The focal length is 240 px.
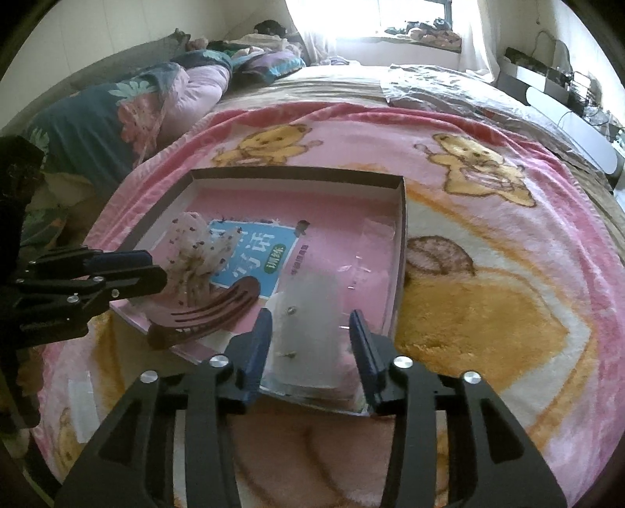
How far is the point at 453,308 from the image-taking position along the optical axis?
171 millimetres

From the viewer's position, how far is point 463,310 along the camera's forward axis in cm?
16.8

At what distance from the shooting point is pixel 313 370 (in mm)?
119

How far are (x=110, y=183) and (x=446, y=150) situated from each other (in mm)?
631

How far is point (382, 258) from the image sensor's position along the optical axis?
0.21 metres

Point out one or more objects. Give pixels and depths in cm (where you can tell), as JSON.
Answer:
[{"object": "clear earring card", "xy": [309, 324]}, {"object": "brown clip", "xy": [219, 309], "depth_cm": 18.6}, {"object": "tray", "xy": [400, 242], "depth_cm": 18.6}]

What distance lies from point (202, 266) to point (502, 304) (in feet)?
0.91

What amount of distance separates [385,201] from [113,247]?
410 millimetres

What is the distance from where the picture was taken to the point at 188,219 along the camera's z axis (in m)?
0.21

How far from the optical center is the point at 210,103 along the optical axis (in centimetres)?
64.2

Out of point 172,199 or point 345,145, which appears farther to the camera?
point 345,145

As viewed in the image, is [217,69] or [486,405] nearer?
[486,405]

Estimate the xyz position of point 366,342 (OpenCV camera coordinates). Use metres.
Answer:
(0.023, 0.035, 0.092)

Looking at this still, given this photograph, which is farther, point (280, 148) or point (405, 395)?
point (280, 148)

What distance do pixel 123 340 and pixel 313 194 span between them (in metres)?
0.28

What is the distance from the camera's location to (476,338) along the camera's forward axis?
5.93 inches

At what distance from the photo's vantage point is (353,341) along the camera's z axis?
0.10m

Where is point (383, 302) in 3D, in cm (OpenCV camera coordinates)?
(5.8, 3.6, 18.3)
